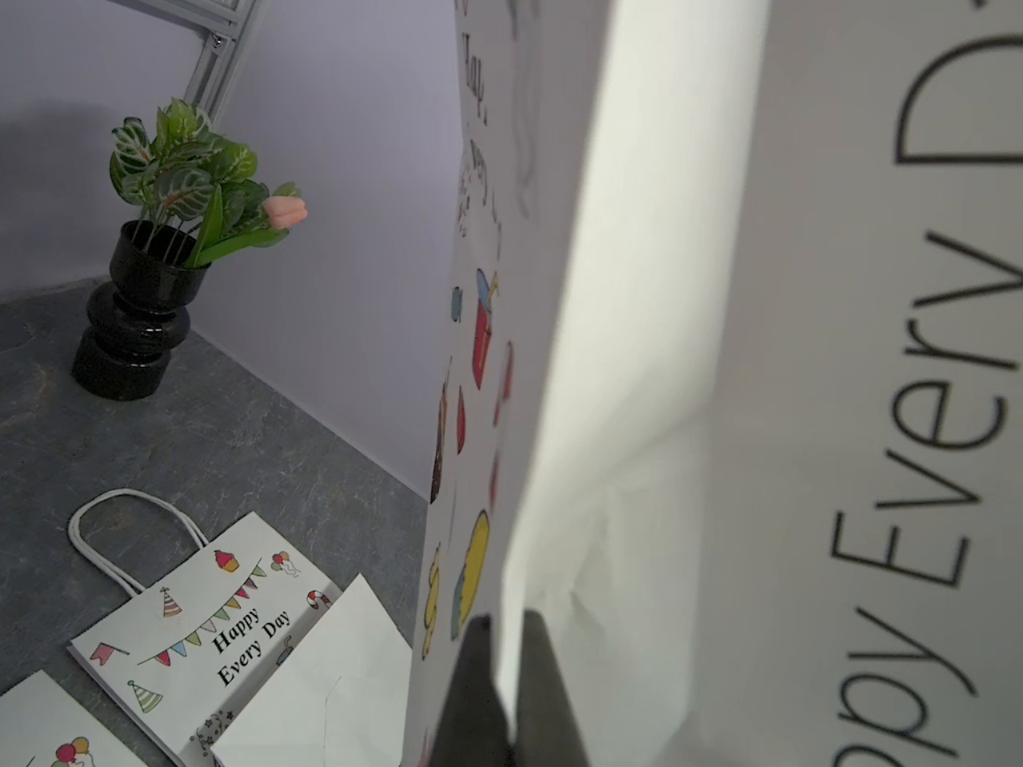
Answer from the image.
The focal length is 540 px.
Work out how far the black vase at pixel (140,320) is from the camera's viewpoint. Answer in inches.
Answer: About 23.6 inches.
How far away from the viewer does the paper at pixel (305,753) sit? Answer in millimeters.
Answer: That's 438 millimeters.
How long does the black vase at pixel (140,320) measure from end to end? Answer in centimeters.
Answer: Looks like 19.6 centimeters.
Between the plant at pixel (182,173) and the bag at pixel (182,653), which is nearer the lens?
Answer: The bag is the nearer one.
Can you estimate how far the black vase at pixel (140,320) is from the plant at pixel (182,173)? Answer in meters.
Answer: Best guess: 0.159 meters.
